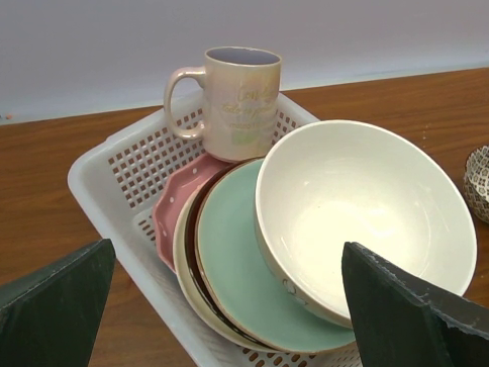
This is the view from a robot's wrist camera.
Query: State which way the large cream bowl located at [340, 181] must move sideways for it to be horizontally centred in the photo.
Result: Left
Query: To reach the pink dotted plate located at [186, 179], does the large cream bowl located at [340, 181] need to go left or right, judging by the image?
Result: Left
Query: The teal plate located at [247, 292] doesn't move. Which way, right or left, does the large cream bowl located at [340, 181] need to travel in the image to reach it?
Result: Left
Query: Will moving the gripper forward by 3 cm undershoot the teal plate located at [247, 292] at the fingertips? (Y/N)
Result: Y
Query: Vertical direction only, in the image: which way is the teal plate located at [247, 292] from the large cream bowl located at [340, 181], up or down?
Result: Down
